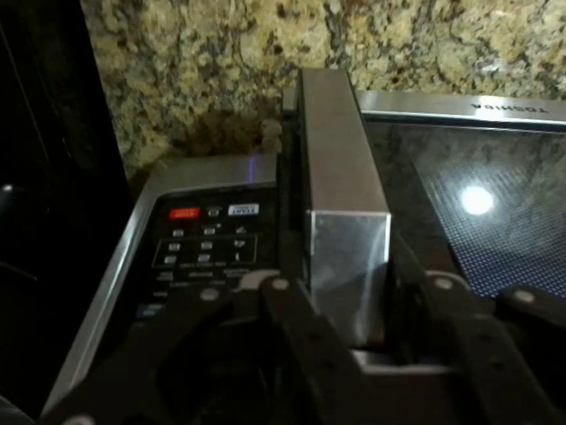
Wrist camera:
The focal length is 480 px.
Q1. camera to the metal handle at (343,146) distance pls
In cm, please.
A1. 18.1 cm.

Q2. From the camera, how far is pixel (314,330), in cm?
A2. 9.9 cm.

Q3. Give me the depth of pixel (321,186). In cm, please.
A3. 15.8 cm.

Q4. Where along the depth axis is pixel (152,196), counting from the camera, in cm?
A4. 32.9 cm.

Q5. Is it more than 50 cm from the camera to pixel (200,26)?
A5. No.

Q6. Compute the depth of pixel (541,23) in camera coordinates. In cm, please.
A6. 35.0 cm.

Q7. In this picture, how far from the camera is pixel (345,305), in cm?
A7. 15.2 cm.

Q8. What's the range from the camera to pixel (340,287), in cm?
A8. 15.0 cm.

